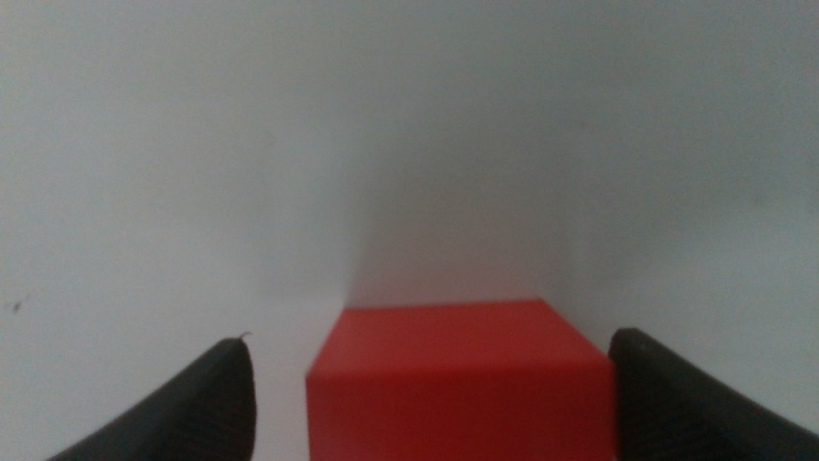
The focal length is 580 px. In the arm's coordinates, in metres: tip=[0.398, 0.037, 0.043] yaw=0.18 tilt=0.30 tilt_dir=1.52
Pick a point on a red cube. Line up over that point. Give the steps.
Red cube: at (454, 377)
Spot straight below the gripper: (428, 381)
Error right in the picture ≈ 0.004 m
Error up in the picture ≈ 0.006 m
Picture right, in the arm's axes = (cos(yaw), sin(yaw)) = (cos(0.18), sin(0.18)) = (0.984, 0.179)
Picture up, in the arm's axes = (-sin(yaw), cos(yaw)) = (-0.179, 0.984)
Move = error right · picture right + error up · picture up = 0.004 · (0.984, 0.179) + 0.006 · (-0.179, 0.984) = (0.003, 0.007) m
Target = tip + move = (0.398, 0.037) + (0.003, 0.007) = (0.401, 0.044) m
Distance to move = √(0.003² + 0.007²) = 0.008 m
Lined up before the move (within 0.02 m)? 0.008 < 0.02, so yes
